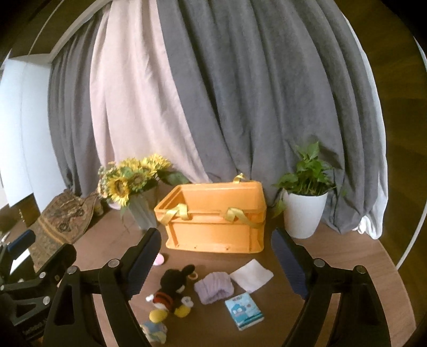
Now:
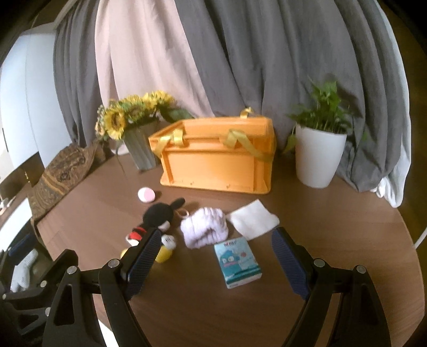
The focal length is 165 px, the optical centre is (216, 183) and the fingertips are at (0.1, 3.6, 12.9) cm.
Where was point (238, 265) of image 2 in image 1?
[246, 314]
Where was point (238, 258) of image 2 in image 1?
[245, 309]
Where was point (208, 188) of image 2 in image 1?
[209, 251]
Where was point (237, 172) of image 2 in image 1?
[235, 238]
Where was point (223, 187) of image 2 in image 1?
[223, 250]
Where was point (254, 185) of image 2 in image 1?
[250, 247]
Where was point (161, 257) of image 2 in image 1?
[182, 312]
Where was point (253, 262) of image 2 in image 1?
[257, 310]
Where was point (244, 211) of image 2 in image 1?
[244, 270]
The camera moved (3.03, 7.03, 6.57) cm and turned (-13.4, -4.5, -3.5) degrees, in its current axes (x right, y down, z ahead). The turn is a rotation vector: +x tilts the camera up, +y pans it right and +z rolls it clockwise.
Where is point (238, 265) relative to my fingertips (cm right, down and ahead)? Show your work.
In image 1: (246, 314)
Lens distortion: too large to triangulate
Depth by eye ≈ 20.5 cm
Right of the camera ≈ 3.1 cm
Down from the camera ≈ 11.2 cm
From the fingertips = (right, down, depth) - fingertips = (3.1, 11.2, 20.5) - (0.1, 3.6, 12.9) = (3.0, 7.6, 7.6) cm
Between the fingers? no
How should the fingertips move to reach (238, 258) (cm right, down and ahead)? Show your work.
In image 1: (245, 309)
Lens distortion: too large to triangulate
Depth by eye ≈ 21.4 cm
Right of the camera ≈ 3.1 cm
Down from the camera ≈ 10.5 cm
From the fingertips = (right, down, depth) - fingertips = (3.1, 10.5, 21.4) - (0.1, 3.6, 12.9) = (3.0, 6.9, 8.5) cm
Between the fingers? no
